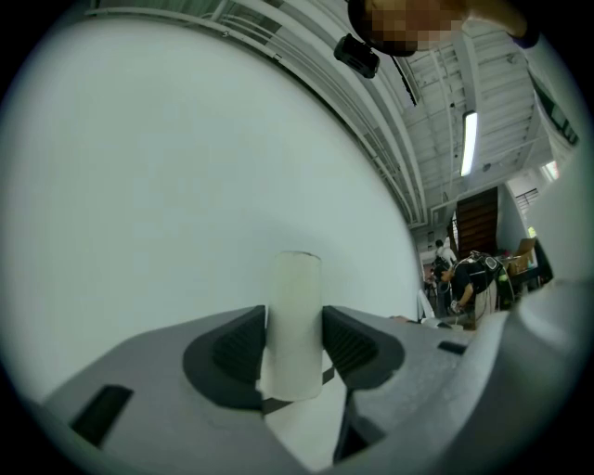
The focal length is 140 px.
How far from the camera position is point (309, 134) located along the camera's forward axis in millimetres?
508

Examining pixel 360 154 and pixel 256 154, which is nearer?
pixel 256 154

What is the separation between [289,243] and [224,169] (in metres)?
0.189

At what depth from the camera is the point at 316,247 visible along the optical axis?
33.7 cm

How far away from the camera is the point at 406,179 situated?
5.399ft

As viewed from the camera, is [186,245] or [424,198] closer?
[186,245]

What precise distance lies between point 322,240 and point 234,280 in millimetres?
236

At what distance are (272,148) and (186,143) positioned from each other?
0.678 ft

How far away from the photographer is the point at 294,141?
1.355ft

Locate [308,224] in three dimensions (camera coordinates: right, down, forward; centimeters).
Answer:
(2.9, -2.9, 33.7)

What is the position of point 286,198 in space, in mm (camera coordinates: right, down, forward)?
(-24, -87, 311)

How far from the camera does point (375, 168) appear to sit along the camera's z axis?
1.540 m

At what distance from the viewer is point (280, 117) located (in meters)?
0.407

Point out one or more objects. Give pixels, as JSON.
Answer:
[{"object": "tube", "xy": [295, 325]}]

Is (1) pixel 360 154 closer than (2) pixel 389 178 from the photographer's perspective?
Yes

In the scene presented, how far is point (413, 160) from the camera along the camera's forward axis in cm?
132.9

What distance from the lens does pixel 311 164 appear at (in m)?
0.435

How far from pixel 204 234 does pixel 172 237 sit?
4.5 cm
